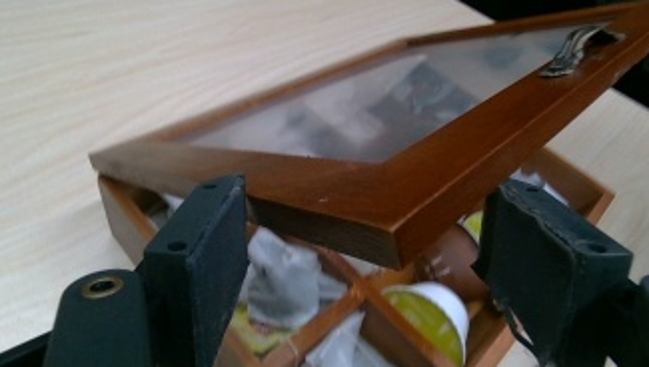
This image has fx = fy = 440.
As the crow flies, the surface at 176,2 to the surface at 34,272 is 320 mm.
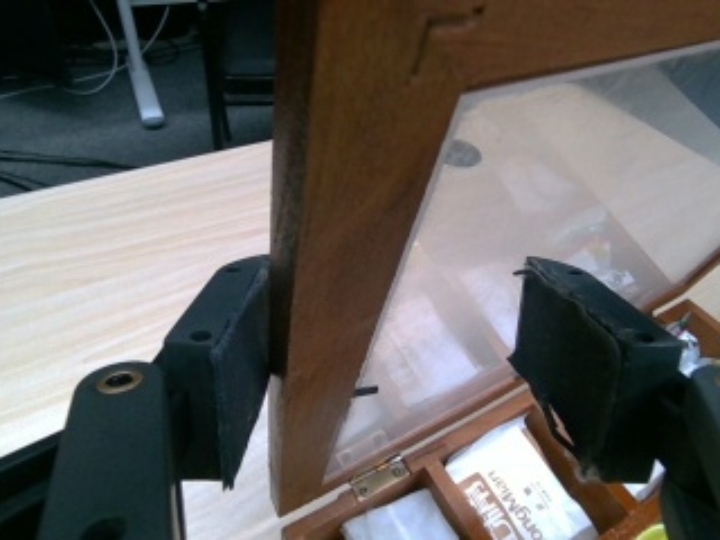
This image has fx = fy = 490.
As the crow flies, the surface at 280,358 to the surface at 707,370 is 66 mm.
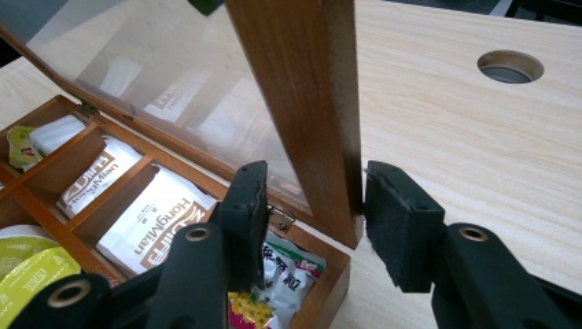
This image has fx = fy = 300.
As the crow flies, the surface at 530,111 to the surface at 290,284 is 225 mm.
